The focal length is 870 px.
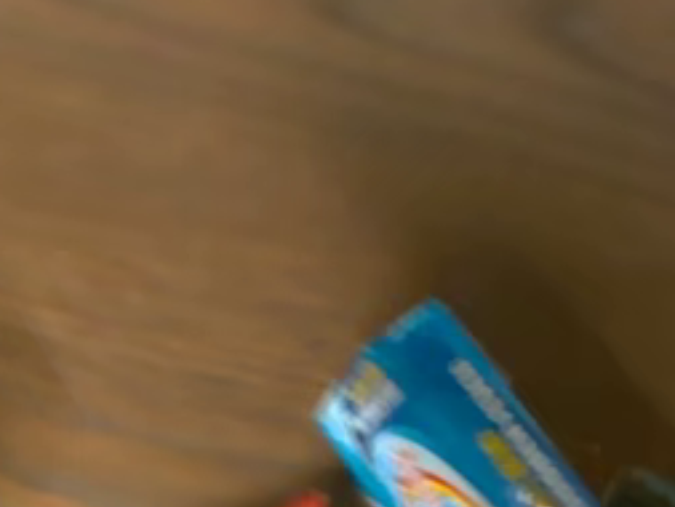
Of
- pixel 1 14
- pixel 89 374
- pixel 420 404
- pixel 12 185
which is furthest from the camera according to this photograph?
pixel 1 14

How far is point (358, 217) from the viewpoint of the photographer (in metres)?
0.36

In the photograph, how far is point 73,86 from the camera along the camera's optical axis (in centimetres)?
36.5

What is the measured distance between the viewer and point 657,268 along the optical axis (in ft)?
1.18

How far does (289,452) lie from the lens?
1.056 feet

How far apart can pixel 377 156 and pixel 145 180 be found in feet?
0.32

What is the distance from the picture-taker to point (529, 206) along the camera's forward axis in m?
0.36

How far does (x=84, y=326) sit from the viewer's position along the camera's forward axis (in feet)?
1.08

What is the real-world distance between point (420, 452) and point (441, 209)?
0.435 ft

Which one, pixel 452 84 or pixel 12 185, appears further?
pixel 452 84

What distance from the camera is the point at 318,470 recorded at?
32.1 centimetres

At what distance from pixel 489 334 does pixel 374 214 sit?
0.06 meters

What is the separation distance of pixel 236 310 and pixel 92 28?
0.483ft

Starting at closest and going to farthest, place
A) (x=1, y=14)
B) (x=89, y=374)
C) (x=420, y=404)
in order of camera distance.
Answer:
(x=420, y=404) → (x=89, y=374) → (x=1, y=14)

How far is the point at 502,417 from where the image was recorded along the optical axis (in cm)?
23.1

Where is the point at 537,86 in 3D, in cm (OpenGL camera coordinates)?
(8.1, 7.0, -38.2)

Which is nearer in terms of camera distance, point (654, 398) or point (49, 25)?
point (654, 398)

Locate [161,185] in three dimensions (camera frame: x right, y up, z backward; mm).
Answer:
(-73, 28, -353)

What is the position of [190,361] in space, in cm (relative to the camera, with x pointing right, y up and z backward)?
(-5.7, -4.1, -32.9)

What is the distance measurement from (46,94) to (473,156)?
0.18 m

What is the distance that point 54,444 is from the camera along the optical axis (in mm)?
314

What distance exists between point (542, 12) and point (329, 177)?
122mm
